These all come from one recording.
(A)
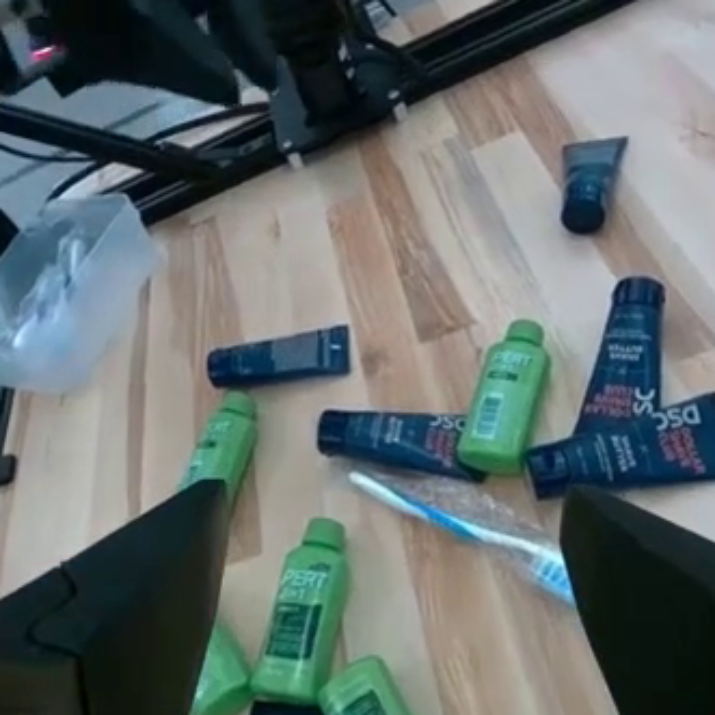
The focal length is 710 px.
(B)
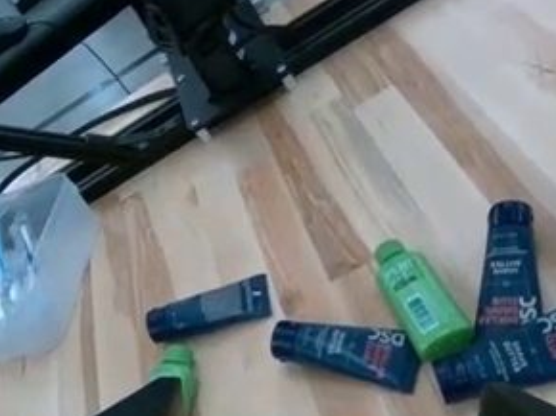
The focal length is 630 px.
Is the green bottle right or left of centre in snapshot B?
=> right
